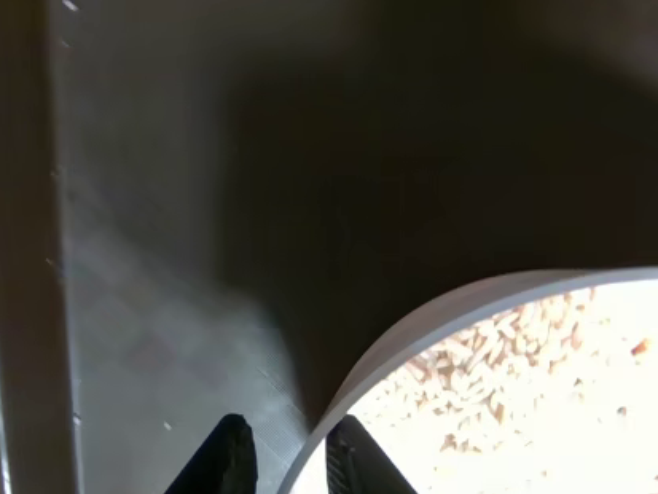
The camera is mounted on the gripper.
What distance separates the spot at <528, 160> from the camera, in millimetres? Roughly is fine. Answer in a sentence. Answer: The distance between the camera and the spot at <528, 160> comes out to 117 mm.
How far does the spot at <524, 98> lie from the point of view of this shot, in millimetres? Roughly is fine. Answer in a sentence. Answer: The range from the camera to the spot at <524, 98> is 115 mm.
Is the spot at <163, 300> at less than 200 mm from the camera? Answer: Yep.
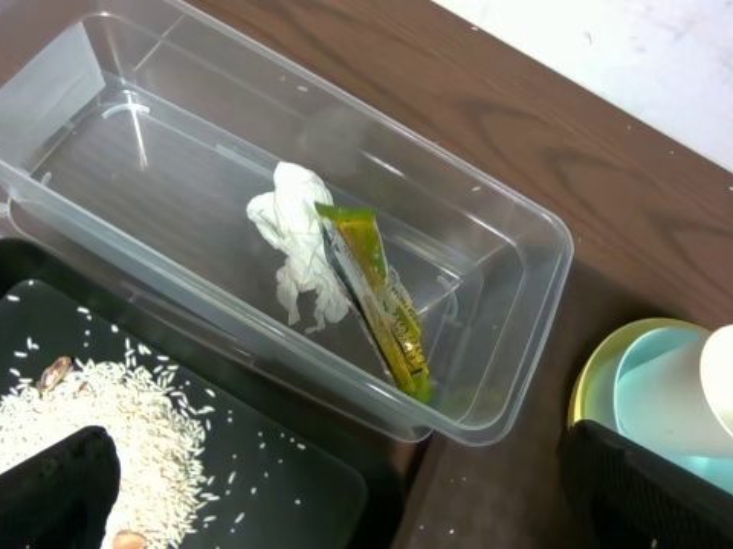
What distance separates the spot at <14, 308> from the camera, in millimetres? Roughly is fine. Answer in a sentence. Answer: The distance between the camera and the spot at <14, 308> comes out to 279 mm.
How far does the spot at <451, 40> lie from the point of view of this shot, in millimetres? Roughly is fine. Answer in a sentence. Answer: The range from the camera to the spot at <451, 40> is 459 mm.
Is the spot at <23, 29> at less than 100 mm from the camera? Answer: Nope.
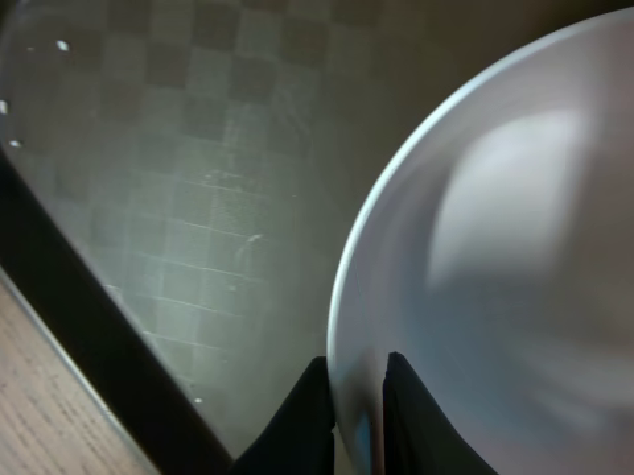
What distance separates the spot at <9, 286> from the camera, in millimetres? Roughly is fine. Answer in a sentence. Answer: The distance between the camera and the spot at <9, 286> comes out to 126 mm.
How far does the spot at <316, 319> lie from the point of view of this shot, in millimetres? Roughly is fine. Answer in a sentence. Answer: The range from the camera to the spot at <316, 319> is 130 mm.
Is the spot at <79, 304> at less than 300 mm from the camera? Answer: Yep.
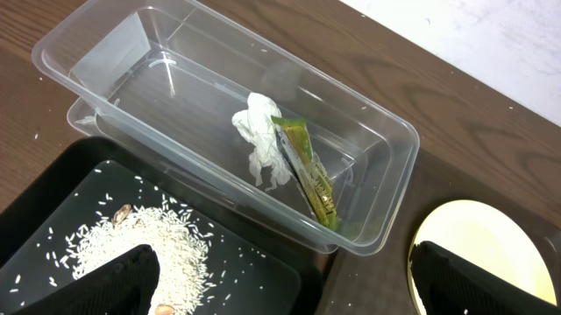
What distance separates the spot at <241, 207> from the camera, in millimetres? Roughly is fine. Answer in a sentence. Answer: The distance between the camera and the spot at <241, 207> comes out to 303 mm.
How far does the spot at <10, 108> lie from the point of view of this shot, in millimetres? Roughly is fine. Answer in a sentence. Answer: The range from the camera to the spot at <10, 108> is 304 mm.
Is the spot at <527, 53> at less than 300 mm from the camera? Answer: Nope.
